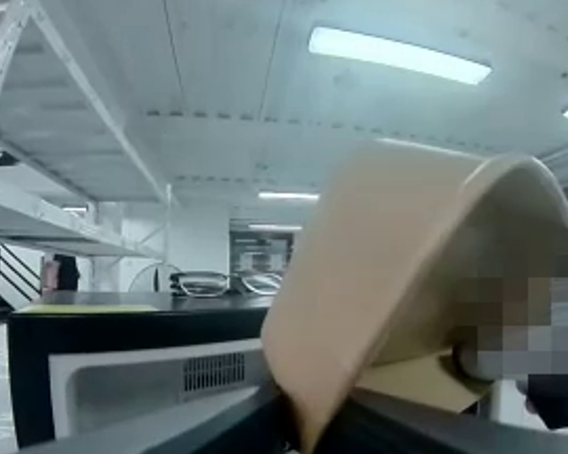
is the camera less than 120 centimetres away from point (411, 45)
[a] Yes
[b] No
b
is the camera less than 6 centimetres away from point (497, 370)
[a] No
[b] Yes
a
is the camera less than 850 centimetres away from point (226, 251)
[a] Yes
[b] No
a
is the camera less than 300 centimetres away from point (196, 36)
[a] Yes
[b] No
a
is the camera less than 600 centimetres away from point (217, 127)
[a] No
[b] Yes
b
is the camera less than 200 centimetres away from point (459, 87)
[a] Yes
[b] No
b
